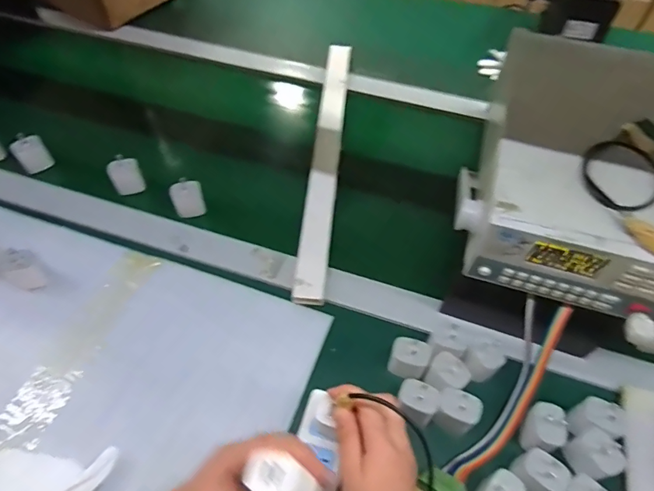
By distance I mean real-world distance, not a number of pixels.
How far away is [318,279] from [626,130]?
381 millimetres

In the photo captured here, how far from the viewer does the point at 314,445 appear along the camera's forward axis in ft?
1.44

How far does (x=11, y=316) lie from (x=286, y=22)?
915 mm

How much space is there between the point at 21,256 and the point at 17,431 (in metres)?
0.20

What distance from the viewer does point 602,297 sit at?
42.2cm

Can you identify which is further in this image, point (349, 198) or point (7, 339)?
point (349, 198)

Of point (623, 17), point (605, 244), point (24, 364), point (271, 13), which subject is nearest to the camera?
point (605, 244)

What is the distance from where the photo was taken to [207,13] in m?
1.03

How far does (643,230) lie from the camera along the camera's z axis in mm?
377

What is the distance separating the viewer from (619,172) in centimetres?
42.7

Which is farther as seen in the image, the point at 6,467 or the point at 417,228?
the point at 417,228

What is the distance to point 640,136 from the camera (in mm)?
452

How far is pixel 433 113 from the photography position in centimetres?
75.5

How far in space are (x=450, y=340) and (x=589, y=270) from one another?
15.8 cm

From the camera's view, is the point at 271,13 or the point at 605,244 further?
the point at 271,13

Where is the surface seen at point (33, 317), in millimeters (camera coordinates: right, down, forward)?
(-366, 90, 548)

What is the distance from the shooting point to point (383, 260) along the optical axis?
2.367 ft

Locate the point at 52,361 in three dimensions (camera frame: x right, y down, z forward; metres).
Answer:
(-0.321, 0.136, 0.515)

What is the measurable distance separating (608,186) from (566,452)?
27.5 centimetres

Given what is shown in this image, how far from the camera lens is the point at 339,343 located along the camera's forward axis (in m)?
0.54

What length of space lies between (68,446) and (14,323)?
185 mm

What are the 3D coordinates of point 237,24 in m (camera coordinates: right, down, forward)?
(-0.219, -0.540, 1.076)

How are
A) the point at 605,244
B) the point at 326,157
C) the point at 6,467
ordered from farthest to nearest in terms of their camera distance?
the point at 326,157, the point at 6,467, the point at 605,244
